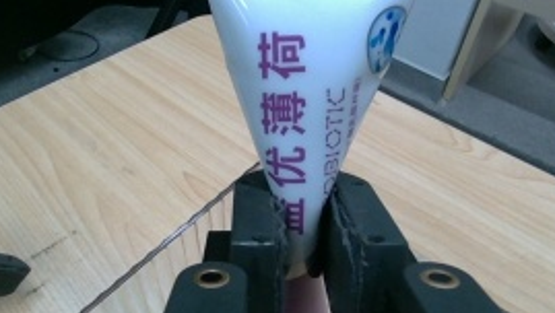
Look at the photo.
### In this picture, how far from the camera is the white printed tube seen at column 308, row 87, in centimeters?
7.5 cm

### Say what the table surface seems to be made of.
It seems to be made of light-coloured wood or a wood-look laminate.

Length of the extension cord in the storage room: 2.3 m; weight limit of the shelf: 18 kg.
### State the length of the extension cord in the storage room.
2.3 m

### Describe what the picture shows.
A black gripper holds a white tube with purple Chinese lettering above a light wood-look table.

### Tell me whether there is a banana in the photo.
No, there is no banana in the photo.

